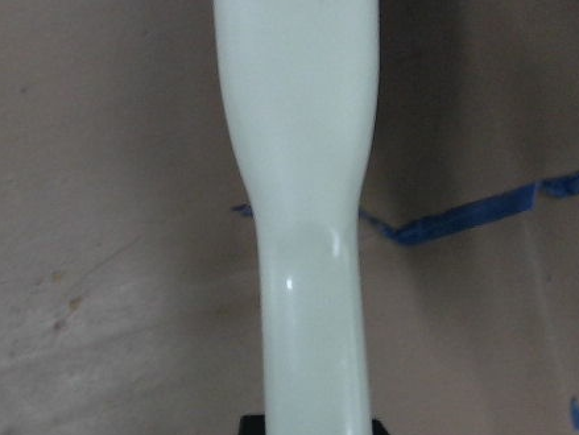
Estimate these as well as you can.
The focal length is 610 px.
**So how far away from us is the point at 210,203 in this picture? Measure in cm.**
26.0

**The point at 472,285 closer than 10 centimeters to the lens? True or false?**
False.

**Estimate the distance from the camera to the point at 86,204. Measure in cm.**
26.1

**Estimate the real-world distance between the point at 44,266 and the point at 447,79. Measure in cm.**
18.9

